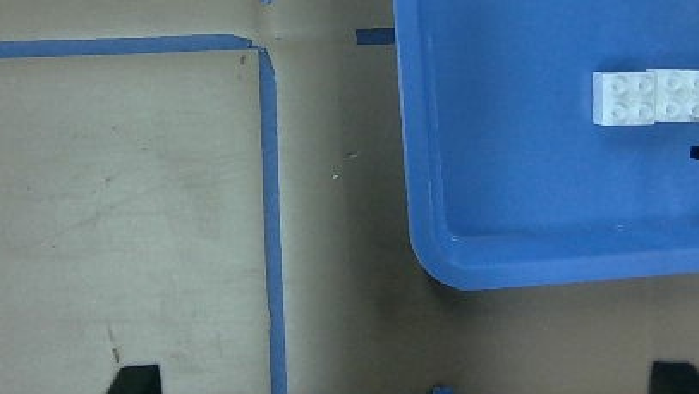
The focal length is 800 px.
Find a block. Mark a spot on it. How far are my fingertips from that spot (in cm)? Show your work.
Where the fingertips would meet: pixel (409, 372), depth ≈ 16.0 cm
Block: pixel (624, 95), depth ≈ 48.5 cm
Ahead = object depth - fingertip depth = 48.5 - 16.0 = 32.5 cm
Right of the fingertips ≈ 15.6 cm
Down from the fingertips ≈ -5.2 cm
Distance = √(ahead² + right² + down²) = √(32.5² + 15.6² + (-5.2)²) = 36.4 cm
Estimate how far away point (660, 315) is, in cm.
51.4
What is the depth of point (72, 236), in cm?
50.3
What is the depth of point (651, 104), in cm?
48.5
